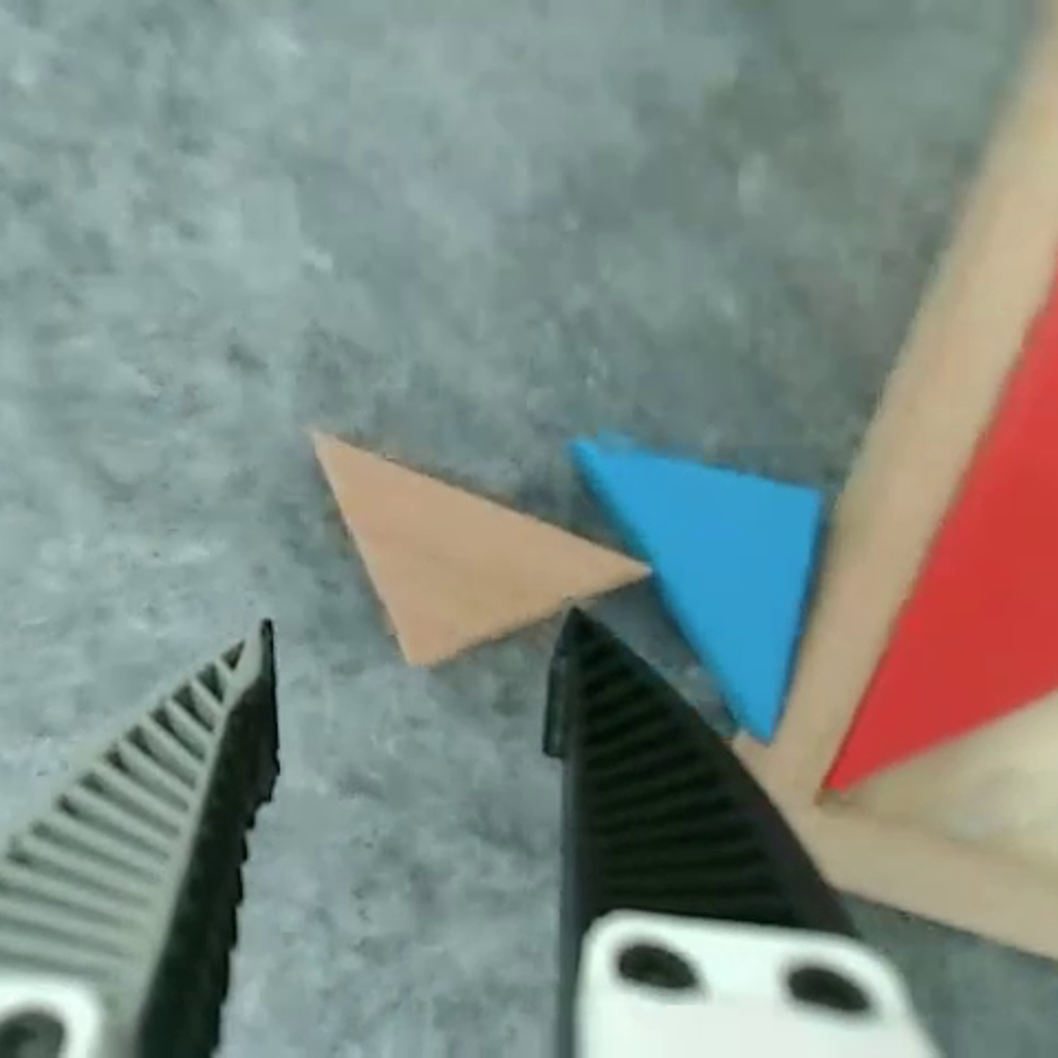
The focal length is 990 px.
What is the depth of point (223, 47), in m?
0.126
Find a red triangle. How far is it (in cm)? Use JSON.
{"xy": [1003, 587], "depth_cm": 13.3}
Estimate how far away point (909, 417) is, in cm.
13.1
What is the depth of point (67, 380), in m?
0.133
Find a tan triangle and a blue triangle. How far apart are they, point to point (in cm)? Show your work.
Tan triangle: at (455, 565), depth ≈ 13.1 cm
Blue triangle: at (717, 552), depth ≈ 13.2 cm
Offset in the image plane ≈ 3.5 cm
Depth offset = 13.2 - 13.1 = 0.1 cm
Straight-line distance = √(offset in the image plane² + depth offset²) = √(3.5² + 0.1²) = 3.5 cm
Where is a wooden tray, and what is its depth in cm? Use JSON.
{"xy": [929, 422], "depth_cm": 12.9}
